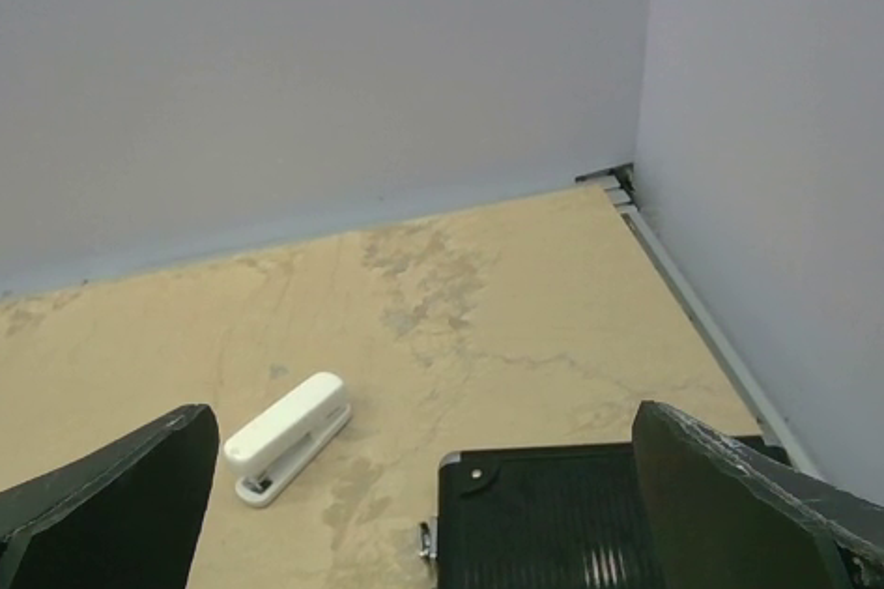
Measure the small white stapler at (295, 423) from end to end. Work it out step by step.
True size ~ 10.4 cm
Edge pixels: (236, 484), (341, 378)
Size in the image = sqrt((341 - 236)**2 + (484 - 378)**2) = 149 px
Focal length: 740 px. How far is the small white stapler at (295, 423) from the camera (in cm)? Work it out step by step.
Depth = focal length * true size / size in the image = 740 * 10.4 / 149 = 51.7 cm
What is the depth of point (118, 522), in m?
0.104
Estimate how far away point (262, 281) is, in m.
0.699
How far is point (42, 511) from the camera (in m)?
0.089
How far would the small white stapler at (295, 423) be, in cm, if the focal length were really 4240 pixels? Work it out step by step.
Depth = focal length * true size / size in the image = 4240 * 10.4 / 149 = 295.9 cm
